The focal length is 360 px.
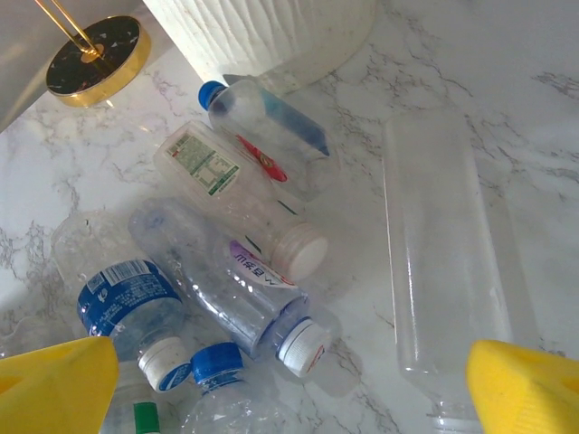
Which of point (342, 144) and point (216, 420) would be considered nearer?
point (216, 420)

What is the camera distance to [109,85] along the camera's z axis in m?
0.448

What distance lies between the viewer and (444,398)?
0.697ft

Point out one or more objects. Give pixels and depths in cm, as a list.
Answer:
- black-and-gold disc [95, 50]: 47.4 cm
- white cap [302, 348]: 20.9 cm

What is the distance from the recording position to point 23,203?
41.1 cm

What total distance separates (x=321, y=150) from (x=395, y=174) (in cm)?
6.7

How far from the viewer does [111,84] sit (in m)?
0.450

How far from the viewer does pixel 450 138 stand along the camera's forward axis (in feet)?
0.949

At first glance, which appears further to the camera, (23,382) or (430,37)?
(430,37)

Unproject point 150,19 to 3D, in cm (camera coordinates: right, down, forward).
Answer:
(-20.3, -29.4, 51.7)

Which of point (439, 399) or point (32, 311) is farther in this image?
point (32, 311)

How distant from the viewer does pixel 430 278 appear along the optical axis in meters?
0.244

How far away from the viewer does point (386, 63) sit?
0.345 m

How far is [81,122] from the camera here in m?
0.451

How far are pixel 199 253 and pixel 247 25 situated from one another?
0.191 meters

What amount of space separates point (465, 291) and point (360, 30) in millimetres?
265

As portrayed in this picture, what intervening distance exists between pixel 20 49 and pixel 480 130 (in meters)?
0.630

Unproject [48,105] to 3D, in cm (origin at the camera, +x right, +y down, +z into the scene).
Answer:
(-33.7, -16.0, 49.3)
